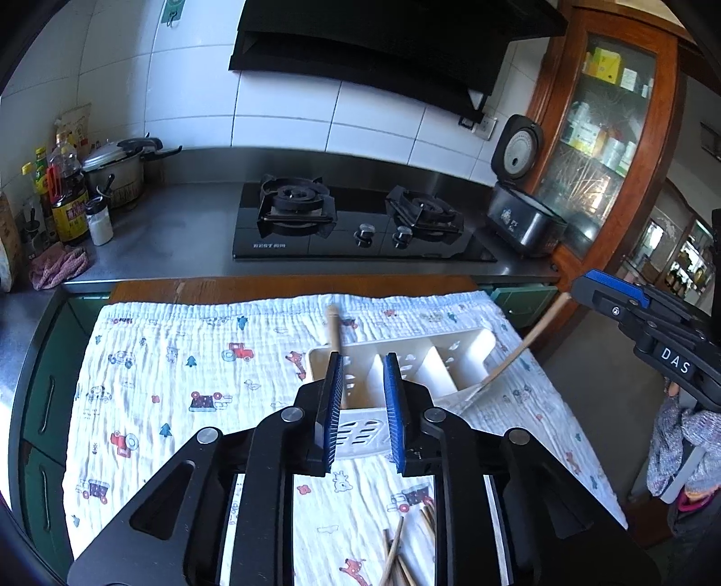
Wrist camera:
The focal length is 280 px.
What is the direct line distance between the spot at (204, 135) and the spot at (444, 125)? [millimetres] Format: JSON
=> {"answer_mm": 873}
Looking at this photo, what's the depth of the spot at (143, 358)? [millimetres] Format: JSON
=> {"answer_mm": 290}
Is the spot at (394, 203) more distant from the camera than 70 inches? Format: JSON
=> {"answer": false}
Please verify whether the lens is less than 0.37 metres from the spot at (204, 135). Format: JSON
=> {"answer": false}
